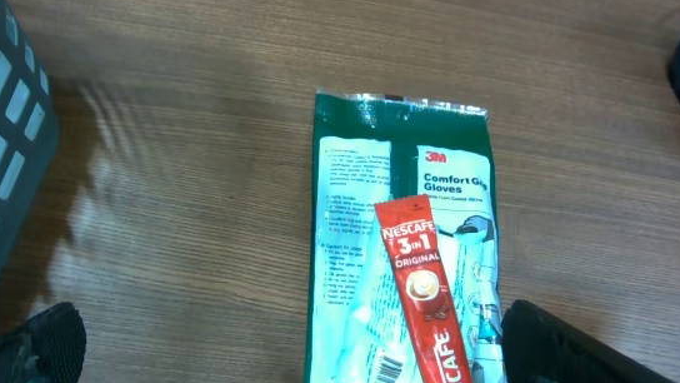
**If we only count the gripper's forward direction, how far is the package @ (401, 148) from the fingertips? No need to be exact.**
20 centimetres

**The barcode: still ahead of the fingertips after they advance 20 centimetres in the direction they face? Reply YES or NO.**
NO

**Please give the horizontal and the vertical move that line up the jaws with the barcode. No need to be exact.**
Right: 5 centimetres, down: 12 centimetres

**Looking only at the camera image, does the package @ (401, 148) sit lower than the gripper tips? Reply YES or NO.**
NO

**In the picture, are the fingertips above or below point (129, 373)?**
Above

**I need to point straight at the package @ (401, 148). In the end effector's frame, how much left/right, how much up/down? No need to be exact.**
Right: 8 centimetres, down: 4 centimetres

